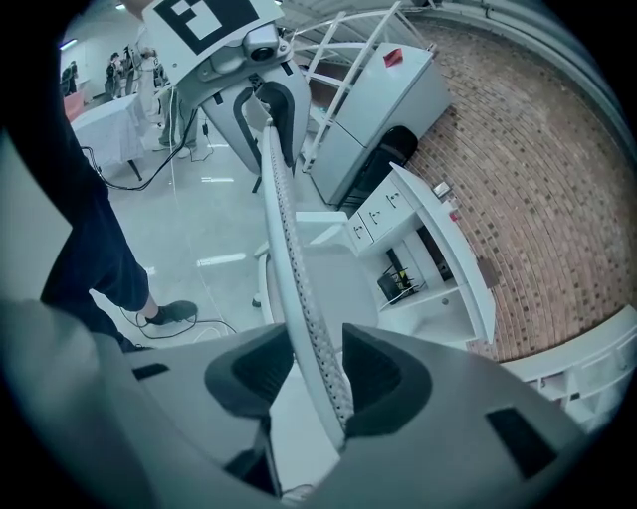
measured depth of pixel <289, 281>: 0.09 meters
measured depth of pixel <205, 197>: 0.96 meters
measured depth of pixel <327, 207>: 1.47 meters
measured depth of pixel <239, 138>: 0.12 meters
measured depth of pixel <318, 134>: 1.26 meters
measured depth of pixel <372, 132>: 0.85 meters
